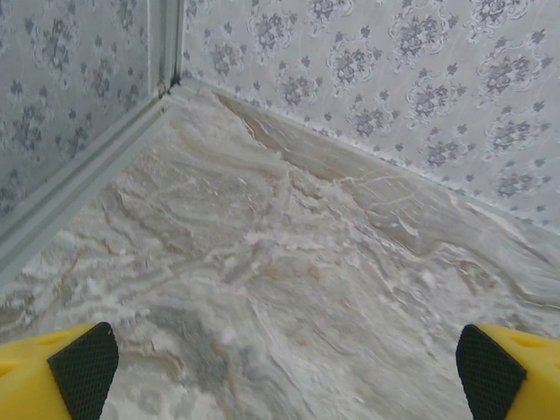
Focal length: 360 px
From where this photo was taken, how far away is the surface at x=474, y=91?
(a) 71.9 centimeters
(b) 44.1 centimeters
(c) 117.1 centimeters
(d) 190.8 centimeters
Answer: b
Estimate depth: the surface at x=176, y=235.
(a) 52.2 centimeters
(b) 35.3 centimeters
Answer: b
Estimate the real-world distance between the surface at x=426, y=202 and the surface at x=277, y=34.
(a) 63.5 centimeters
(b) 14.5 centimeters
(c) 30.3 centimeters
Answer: c
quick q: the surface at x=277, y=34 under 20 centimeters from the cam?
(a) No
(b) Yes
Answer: a
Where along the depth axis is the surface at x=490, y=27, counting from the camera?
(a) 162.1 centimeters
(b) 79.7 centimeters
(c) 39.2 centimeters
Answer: c
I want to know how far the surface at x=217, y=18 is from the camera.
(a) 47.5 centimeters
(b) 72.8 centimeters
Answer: a
